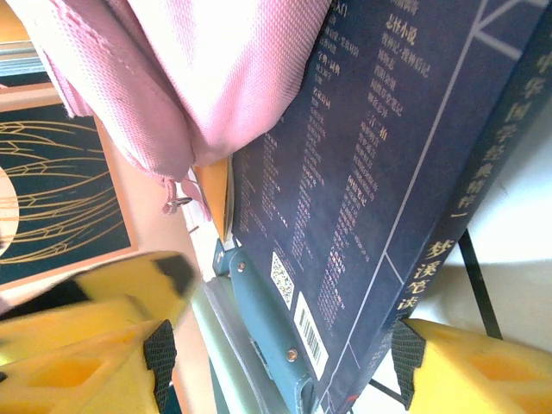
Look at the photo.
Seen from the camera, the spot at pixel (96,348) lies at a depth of 7 cm.
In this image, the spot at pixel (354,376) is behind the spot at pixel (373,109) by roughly 4 cm.
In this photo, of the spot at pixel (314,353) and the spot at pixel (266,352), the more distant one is the spot at pixel (266,352).
